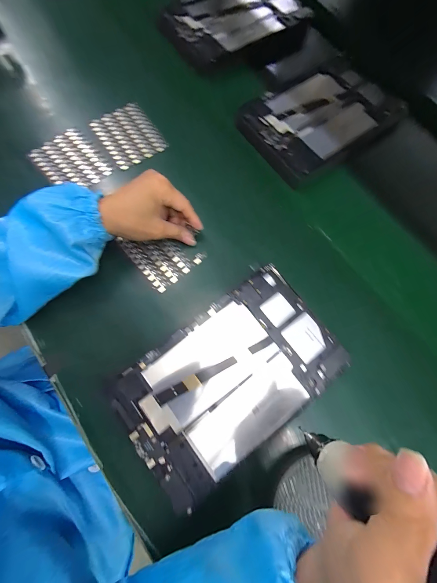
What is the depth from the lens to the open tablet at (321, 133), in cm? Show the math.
Opposite edges: (259, 154), (372, 83)
True size across the line of sight: about 21.1 cm
Size in pixels = sqrt((372 - 259)^2 + (154 - 83)^2) = 133 px
Focal length: about 250 px
Distance = focal length * true size / size in pixels = 250 * 21.1 / 133 = 39.7 cm
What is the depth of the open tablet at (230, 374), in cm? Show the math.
Opposite edges: (141, 457), (310, 310)
True size across the line of sight: about 24.7 cm
Size in pixels = sqrt((310 - 141)^2 + (457 - 310)^2) = 224 px
Distance = focal length * true size / size in pixels = 250 * 24.7 / 224 = 27.6 cm
